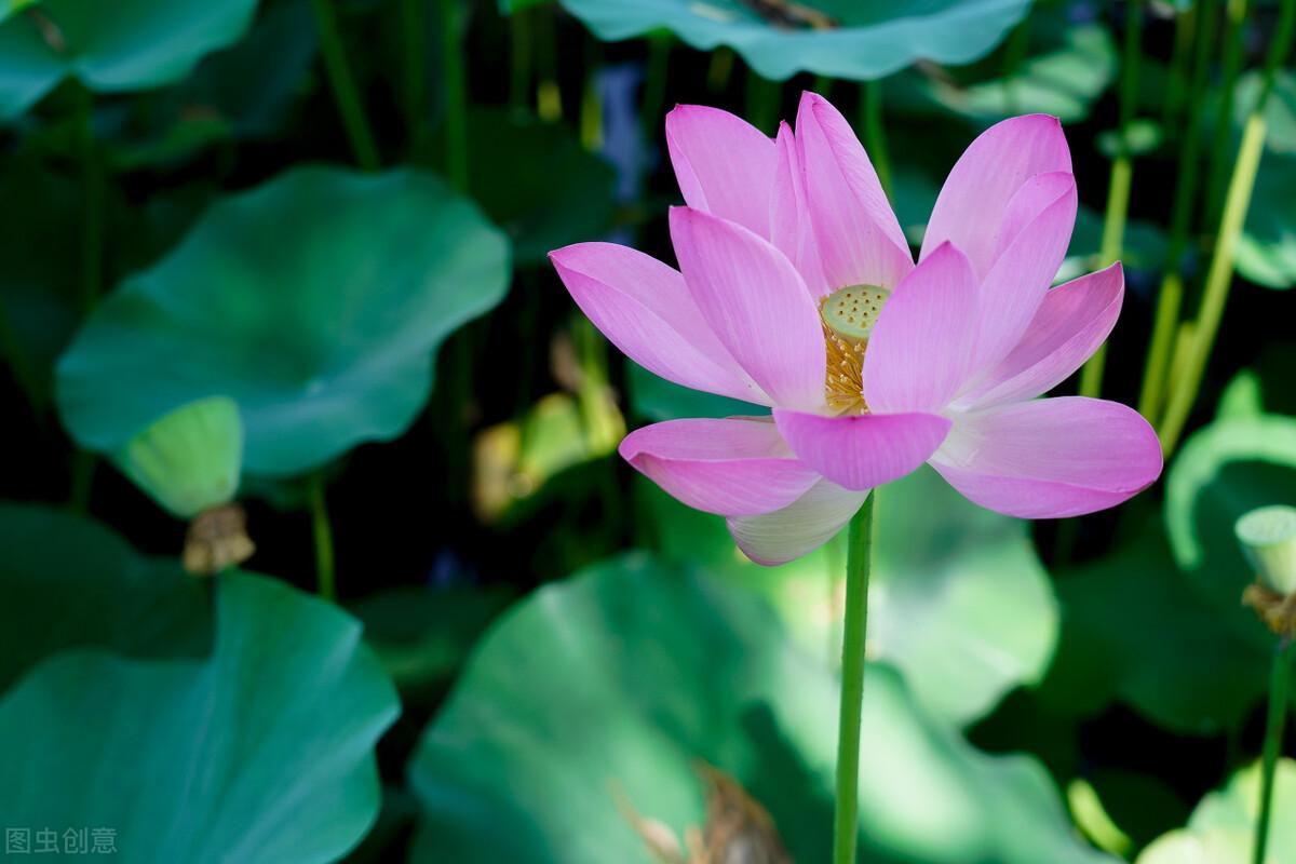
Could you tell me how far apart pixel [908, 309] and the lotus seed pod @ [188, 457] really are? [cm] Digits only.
37.7

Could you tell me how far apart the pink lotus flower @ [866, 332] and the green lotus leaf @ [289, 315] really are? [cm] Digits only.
59.9

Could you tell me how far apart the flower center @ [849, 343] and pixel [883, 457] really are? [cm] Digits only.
9.5

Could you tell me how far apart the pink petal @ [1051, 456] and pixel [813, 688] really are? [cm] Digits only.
34.9

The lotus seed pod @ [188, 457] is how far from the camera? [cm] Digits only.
80.6

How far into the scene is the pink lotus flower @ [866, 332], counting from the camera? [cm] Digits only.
62.6

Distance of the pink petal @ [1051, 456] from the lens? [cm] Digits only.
59.4

